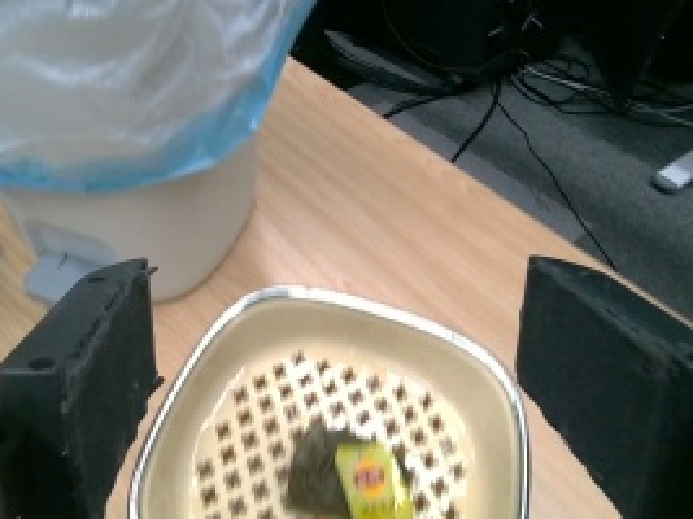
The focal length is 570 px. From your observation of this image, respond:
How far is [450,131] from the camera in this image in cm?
172.4

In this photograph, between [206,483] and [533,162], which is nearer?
[206,483]

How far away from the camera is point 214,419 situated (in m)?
0.246

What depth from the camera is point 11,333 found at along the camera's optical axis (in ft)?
1.242

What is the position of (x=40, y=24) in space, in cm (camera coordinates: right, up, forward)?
(-13.3, 10.3, 23.1)

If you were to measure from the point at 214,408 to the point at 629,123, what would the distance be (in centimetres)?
191.8

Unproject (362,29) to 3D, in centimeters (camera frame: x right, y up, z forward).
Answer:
(4.8, 75.0, 184.1)

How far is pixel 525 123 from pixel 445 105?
0.820 ft

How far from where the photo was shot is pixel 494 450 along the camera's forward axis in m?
0.241

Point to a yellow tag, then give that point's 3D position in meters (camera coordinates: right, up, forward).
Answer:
(369, 483), at (0.009, -0.088, 0.223)

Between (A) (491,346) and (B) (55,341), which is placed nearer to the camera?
(B) (55,341)

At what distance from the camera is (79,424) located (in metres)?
0.066

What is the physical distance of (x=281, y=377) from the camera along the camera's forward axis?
0.874 feet

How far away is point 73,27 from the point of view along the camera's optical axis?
0.234m

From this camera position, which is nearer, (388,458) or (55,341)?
(55,341)

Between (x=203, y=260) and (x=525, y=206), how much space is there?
4.185 ft

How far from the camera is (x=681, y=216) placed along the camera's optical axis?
1574 mm

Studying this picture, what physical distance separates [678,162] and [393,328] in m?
1.695

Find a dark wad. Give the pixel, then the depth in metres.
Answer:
(325,458), 0.227 metres
